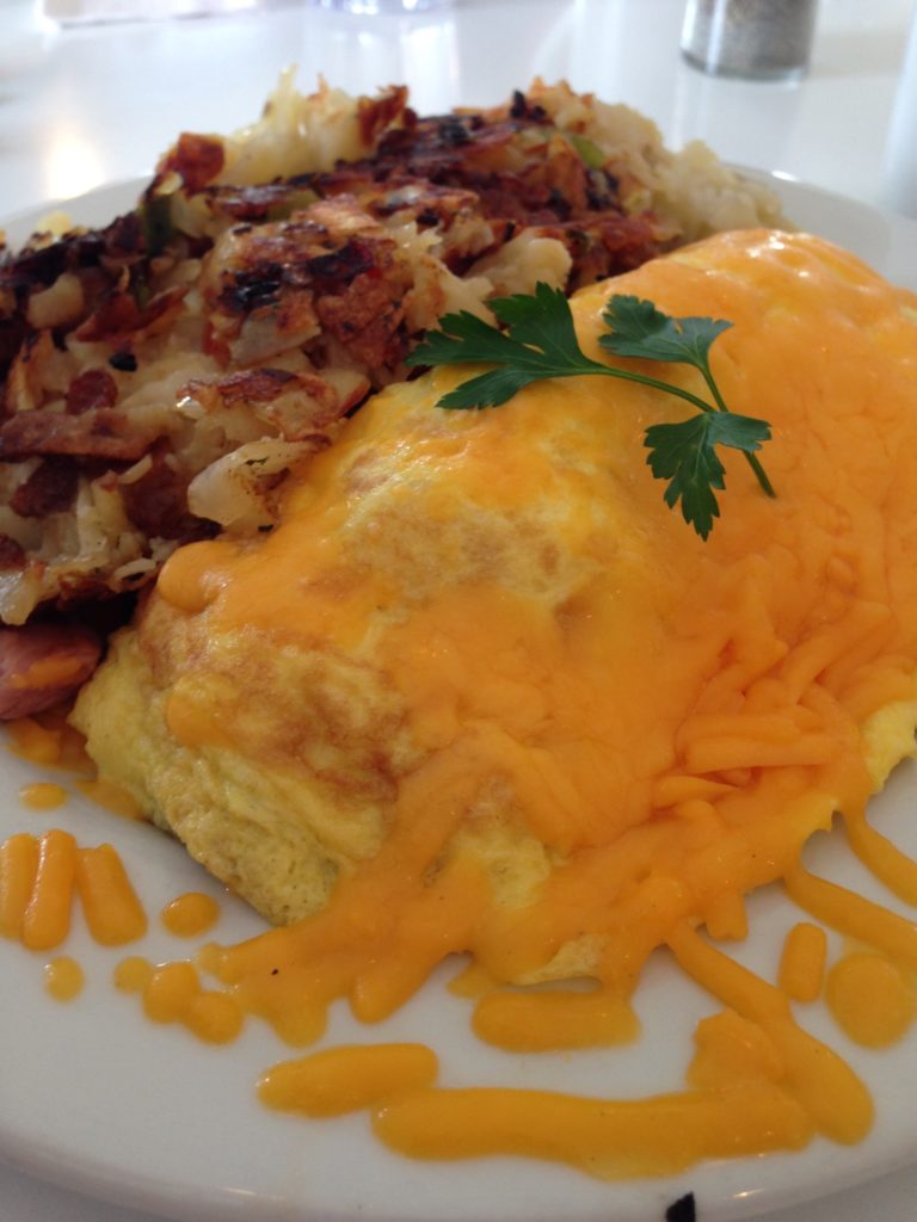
Query: From where the camera stands, is the surface at (338, 556) or the orange cheese puddle at (348, 1078) closer? Tell me briefly.
Result: Should be the orange cheese puddle at (348, 1078).
Query: Need the camera-distance difference: the parsley sprig at (565, 357) minus the surface at (314, 1036). Give it in millimeters. No need to be exact. Tell me briefly.
Result: Something like 45mm.
Query: distance camera the surface at (481, 239)
Give it in millimeters. No need to be exact. Tell me briefly.
Result: It's 325mm away.
